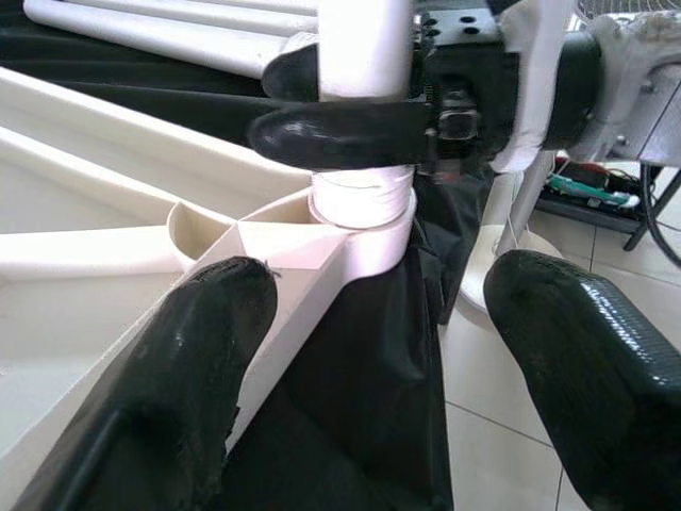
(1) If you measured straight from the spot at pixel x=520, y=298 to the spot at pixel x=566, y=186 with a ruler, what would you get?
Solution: Straight line: 44.6 inches.
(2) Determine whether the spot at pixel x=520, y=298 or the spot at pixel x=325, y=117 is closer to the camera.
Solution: The spot at pixel x=520, y=298, it seems.
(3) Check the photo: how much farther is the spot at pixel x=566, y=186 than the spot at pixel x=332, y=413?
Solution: My estimate is 35.0 inches.
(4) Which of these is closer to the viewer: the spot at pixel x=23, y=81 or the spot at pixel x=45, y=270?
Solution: The spot at pixel x=45, y=270 is nearer.
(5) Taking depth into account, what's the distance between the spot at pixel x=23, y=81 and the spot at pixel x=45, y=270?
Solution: I'd say 6.6 inches.
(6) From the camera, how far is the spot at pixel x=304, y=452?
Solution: About 7.0 inches.
